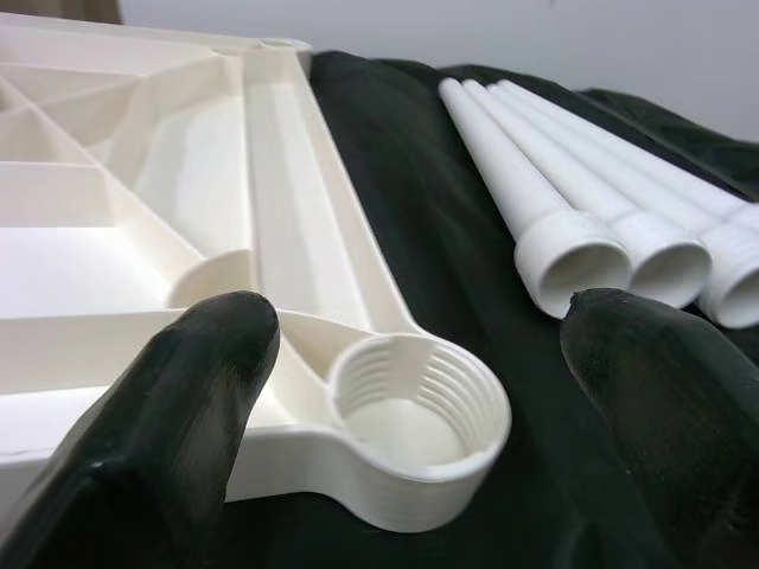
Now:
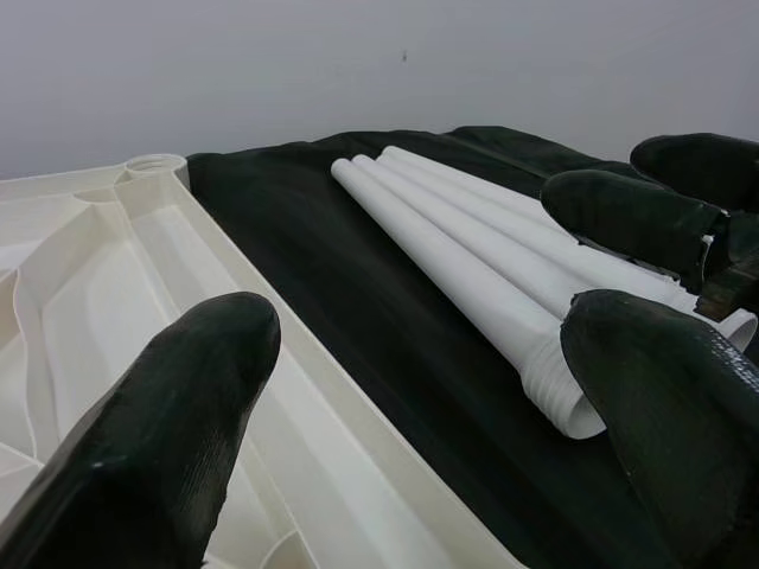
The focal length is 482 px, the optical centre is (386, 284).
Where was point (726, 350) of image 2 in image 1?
on the gripper
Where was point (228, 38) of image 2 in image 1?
out of view
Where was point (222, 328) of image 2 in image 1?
on the gripper
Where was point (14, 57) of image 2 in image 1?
out of view
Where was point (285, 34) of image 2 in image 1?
out of view
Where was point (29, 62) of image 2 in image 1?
out of view
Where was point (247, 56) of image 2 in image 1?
out of view
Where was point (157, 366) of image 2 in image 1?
on the gripper
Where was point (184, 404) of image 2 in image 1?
on the gripper
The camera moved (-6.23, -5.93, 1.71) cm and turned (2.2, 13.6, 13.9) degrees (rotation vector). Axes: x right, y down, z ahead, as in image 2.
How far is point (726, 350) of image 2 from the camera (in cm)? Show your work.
Match in image 1: it moves with the camera, so can't triangulate
Estimated depth ≈ 6.8 cm
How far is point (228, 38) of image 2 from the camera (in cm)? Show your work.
Match in image 1: out of view, so can't triangulate
Estimated depth ≈ 50.8 cm
